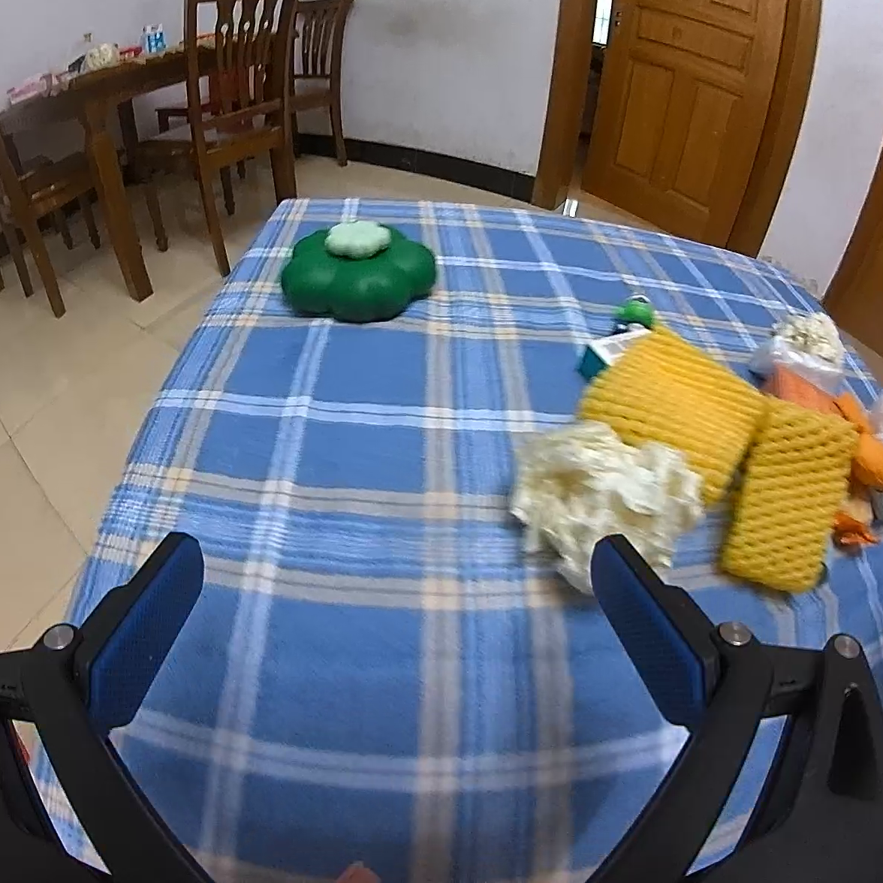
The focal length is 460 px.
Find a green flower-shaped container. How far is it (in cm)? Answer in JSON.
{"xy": [358, 274], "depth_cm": 25.1}
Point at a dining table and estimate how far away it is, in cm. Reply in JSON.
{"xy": [106, 86], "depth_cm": 78.7}
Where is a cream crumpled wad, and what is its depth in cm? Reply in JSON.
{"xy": [602, 493], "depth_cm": 13.9}
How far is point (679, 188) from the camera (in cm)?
160.6
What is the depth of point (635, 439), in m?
0.171
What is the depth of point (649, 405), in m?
0.176
